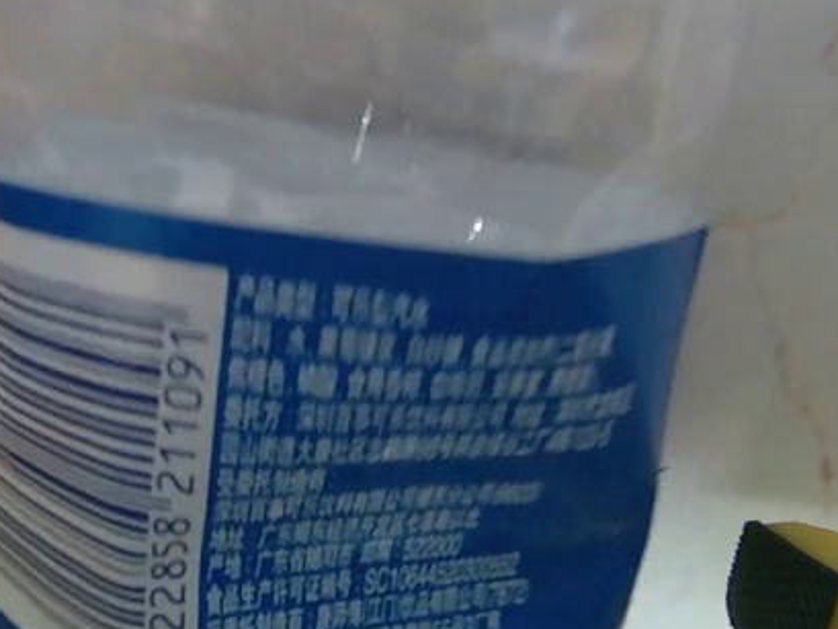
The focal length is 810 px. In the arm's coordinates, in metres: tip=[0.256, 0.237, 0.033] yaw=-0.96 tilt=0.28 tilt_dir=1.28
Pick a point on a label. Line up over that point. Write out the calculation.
Label: at (306, 498)
Spot straight below the gripper: (361, 484)
Error right in the picture ≈ 0.004 m
Error up in the picture ≈ 0.029 m
Picture right, in the arm's axes = (cos(yaw), sin(yaw)) = (cos(-0.96), sin(-0.96)) = (0.574, -0.819)
Picture up, in the arm's axes = (-sin(yaw), cos(yaw)) = (0.819, 0.574)
Move = error right × picture right + error up × picture up = 0.004 × (0.574, -0.819) + 0.029 × (0.819, 0.574) = (0.026, 0.013) m
Goal = tip + move = (0.256, 0.237) + (0.026, 0.013) = (0.282, 0.250) m
Length of the move = √(0.026² + 0.013²) = 0.029 m
Lined up to begin with (within 0.02 m)? 0.029 ≥ 0.02, so no
